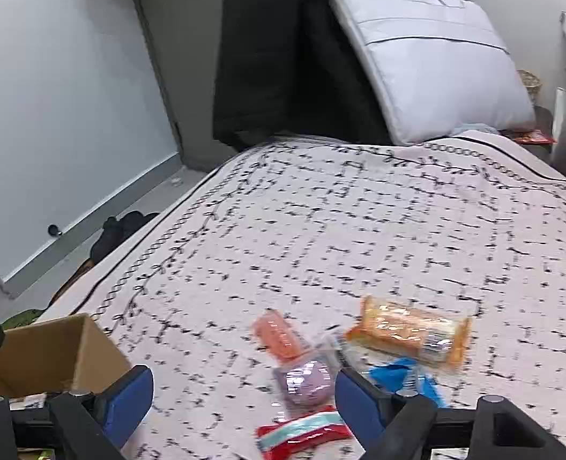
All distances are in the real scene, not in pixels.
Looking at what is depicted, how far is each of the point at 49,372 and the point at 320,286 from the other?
271 mm

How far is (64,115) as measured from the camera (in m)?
1.17

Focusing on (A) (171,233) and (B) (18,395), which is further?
(A) (171,233)

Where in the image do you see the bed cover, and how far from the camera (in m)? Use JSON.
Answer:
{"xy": [393, 223], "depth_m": 0.436}

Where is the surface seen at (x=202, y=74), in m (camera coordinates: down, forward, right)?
(-0.558, 1.330, -0.274)

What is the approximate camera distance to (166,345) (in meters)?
0.36

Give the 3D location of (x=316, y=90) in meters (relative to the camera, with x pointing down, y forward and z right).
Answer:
(-0.209, 0.572, 0.052)

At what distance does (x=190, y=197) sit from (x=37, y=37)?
99.3 cm

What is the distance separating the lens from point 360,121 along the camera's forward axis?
1.829 ft

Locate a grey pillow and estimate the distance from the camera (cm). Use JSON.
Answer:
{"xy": [430, 62], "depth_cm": 54.0}

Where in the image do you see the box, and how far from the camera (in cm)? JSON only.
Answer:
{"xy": [44, 358], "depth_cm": 29.4}

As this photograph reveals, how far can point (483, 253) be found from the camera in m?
0.38

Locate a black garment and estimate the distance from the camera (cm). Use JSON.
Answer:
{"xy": [275, 46], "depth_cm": 53.9}

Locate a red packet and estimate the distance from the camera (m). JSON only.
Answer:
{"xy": [304, 436], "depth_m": 0.253}

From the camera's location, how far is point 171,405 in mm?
303

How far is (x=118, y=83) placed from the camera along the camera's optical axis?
4.338 feet

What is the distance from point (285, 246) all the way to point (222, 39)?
38.3 cm

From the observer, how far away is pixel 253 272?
41.2 centimetres

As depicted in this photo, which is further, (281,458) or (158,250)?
(158,250)

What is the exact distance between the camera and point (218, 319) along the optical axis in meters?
0.37

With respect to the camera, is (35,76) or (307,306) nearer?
(307,306)

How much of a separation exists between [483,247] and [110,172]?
134.2cm
